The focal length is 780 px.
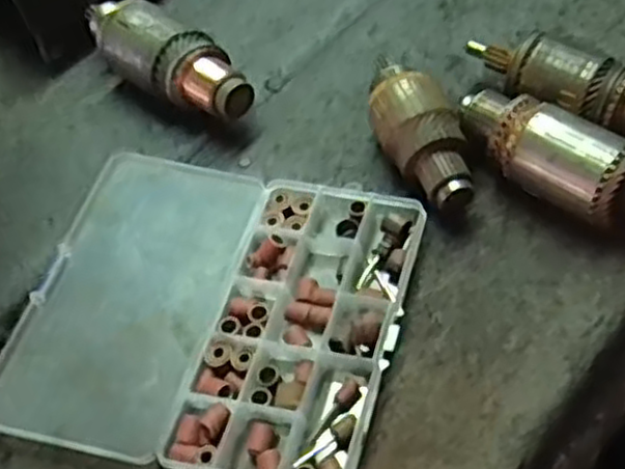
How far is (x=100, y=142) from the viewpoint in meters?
0.54

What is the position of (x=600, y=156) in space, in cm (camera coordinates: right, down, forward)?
(15.7, -4.3, 40.4)

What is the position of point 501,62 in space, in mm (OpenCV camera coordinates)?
(122, -111, 489)

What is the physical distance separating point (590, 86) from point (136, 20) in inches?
11.45

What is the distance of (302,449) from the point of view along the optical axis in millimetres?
398

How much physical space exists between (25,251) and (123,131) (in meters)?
0.10

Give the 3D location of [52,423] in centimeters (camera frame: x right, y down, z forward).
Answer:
(-12.9, 9.6, 42.9)

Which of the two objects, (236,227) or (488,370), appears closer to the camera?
(488,370)

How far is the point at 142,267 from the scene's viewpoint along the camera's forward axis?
470mm

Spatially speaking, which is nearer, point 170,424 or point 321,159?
point 170,424

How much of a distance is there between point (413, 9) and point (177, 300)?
11.06 inches

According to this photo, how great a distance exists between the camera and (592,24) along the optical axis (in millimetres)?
533

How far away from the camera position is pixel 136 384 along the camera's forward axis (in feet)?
1.42

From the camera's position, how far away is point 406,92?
459 millimetres

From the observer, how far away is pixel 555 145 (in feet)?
1.37

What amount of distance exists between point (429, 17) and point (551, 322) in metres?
0.26

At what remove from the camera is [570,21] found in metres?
0.55

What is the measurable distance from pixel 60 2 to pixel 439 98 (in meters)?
0.28

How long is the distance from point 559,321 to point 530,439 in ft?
0.23

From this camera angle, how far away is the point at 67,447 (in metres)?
0.42
